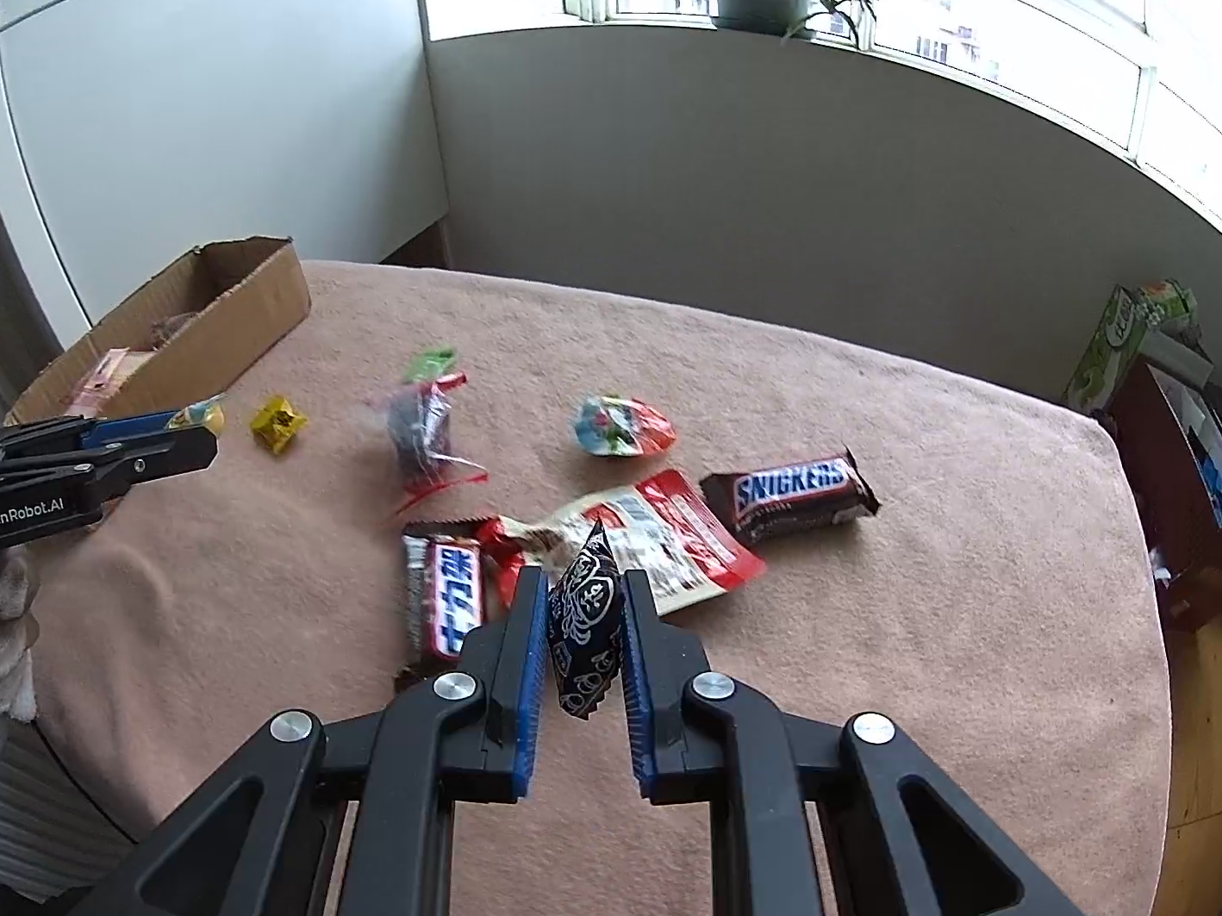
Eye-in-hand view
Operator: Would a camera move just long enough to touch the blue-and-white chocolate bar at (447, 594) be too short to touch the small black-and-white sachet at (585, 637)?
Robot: no
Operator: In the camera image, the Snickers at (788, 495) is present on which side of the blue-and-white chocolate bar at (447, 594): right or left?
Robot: right
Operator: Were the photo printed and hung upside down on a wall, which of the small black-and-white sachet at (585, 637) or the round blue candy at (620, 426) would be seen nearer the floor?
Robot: the round blue candy
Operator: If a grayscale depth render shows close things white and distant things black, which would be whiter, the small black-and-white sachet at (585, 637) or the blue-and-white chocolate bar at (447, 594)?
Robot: the small black-and-white sachet
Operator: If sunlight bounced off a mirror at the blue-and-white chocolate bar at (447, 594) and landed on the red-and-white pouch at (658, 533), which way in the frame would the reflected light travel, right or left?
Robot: right
